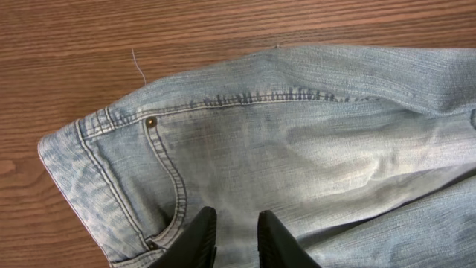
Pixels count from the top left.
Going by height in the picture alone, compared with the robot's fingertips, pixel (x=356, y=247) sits lower.
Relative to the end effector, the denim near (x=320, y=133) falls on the right.
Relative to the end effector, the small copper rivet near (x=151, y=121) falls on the left.
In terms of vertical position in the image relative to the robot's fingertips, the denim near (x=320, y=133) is further up.
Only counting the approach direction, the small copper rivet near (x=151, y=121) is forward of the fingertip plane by 109 mm.
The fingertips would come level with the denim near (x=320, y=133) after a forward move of 111 mm.
